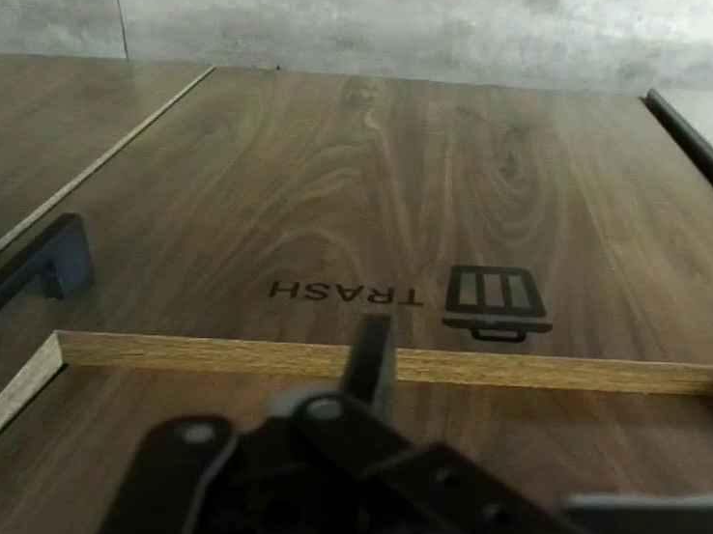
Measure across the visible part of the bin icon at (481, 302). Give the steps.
Physical span ≈ 5.4 cm
Edge pixels: (445, 301), (544, 306)
Span in the image = sqrt((544 - 445)^2 + (306 - 301)^2) = 99 px
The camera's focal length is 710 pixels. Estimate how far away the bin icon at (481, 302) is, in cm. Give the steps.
Depth = focal length * physical span / span in the image = 710 * 5.4 / 99 = 38.7 cm
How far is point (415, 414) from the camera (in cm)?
32.6
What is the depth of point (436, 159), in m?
0.57
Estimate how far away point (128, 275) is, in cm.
38.8
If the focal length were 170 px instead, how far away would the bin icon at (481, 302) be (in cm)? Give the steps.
Depth = focal length * physical span / span in the image = 170 * 5.4 / 99 = 9.3 cm
